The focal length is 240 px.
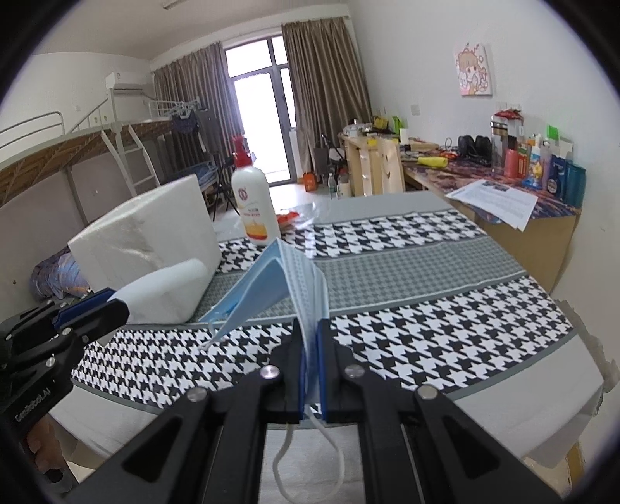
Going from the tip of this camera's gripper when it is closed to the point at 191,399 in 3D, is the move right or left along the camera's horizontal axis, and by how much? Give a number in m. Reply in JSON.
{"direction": "left", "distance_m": 0.039}

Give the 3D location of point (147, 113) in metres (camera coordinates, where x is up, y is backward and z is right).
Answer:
(2.391, -2.519, -2.598)

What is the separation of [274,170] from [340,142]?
1.16 metres

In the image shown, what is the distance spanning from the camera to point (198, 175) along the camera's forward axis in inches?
113.99

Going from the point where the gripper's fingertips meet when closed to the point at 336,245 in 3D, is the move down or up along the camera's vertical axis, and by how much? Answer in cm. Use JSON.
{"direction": "up", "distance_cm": 6.7}

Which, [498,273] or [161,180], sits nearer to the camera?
[498,273]

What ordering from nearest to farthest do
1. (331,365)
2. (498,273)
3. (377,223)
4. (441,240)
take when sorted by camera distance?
(331,365) < (498,273) < (441,240) < (377,223)

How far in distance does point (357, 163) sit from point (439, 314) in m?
2.34

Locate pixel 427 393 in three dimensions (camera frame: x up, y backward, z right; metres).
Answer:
(-0.042, -0.062, 0.038)

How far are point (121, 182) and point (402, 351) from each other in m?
3.49

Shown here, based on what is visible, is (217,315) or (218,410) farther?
(217,315)

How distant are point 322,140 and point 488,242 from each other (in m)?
3.24

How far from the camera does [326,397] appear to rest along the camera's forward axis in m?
0.07

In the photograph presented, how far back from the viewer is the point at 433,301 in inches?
9.59

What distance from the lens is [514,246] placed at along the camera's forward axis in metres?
0.39

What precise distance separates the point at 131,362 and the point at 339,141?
11.490 feet

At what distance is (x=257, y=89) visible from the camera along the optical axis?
9.408 ft

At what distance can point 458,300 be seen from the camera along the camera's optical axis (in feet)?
0.77

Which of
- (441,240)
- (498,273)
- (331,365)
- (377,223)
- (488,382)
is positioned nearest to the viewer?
(331,365)

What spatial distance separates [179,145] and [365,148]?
3.22 metres

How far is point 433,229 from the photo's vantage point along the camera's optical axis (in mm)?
374

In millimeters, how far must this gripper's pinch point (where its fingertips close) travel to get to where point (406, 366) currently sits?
115

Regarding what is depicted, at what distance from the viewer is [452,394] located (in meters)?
0.15

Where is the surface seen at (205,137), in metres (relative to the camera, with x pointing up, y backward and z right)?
(1.800, -2.773, -1.492)

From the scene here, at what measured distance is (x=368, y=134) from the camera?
2.18 meters

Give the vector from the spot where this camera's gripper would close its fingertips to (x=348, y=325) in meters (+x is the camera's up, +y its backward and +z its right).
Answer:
(-0.027, -0.111, 0.038)

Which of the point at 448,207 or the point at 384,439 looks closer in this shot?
the point at 384,439
